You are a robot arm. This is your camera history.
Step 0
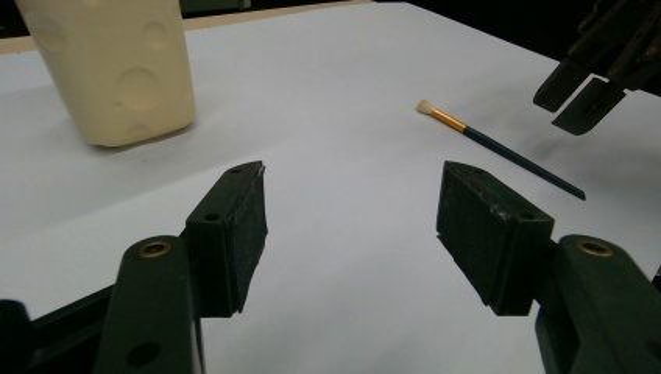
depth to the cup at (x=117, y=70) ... 20.9 cm
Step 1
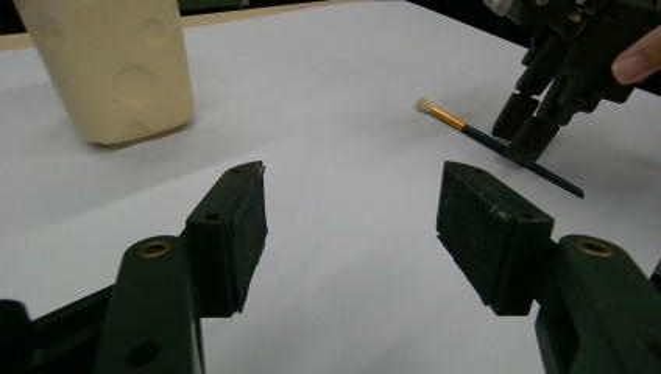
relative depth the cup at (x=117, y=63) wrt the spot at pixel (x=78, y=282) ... 4.0 cm
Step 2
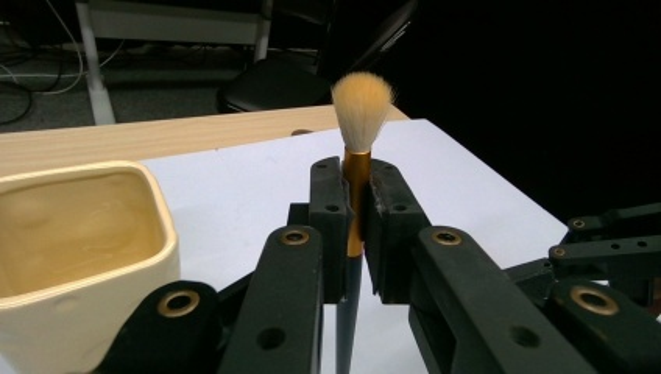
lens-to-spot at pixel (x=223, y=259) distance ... 29.4 cm
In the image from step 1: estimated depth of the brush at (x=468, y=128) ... 30.6 cm
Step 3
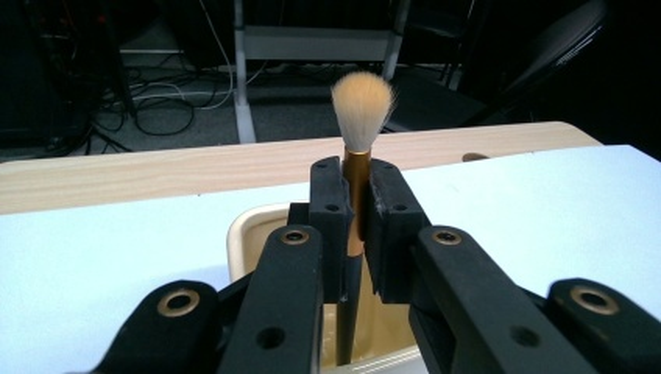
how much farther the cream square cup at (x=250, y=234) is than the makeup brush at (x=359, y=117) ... 6.7 cm
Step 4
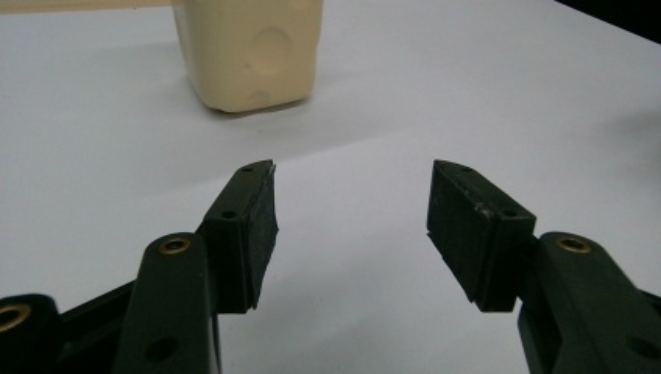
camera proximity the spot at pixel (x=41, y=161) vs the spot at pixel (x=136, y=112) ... the spot at pixel (x=41, y=161)
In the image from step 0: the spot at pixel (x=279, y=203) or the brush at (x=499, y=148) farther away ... the brush at (x=499, y=148)
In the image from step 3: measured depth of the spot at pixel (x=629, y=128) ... 94.5 cm
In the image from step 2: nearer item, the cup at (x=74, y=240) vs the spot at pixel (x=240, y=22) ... the cup at (x=74, y=240)
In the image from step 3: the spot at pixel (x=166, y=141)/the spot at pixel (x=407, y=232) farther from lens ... the spot at pixel (x=166, y=141)
